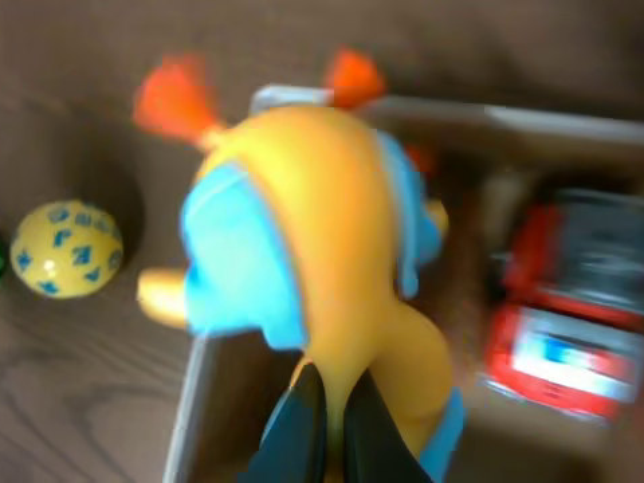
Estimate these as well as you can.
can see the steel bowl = No
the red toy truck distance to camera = 18 centimetres
